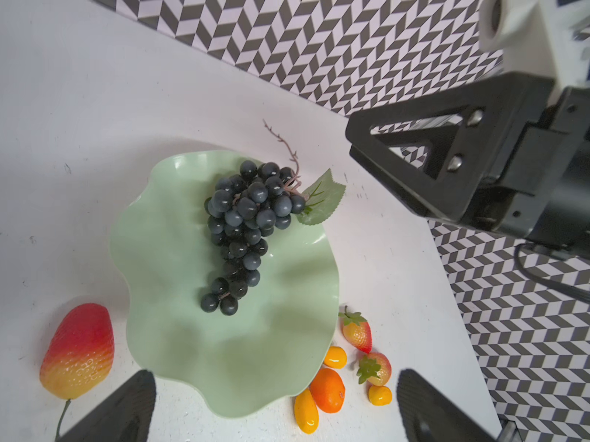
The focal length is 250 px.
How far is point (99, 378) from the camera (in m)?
0.17
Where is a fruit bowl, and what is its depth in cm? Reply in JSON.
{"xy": [249, 358], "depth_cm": 23.1}
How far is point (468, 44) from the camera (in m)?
0.49
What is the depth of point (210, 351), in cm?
21.8
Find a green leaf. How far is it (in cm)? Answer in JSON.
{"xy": [325, 192], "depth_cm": 24.1}
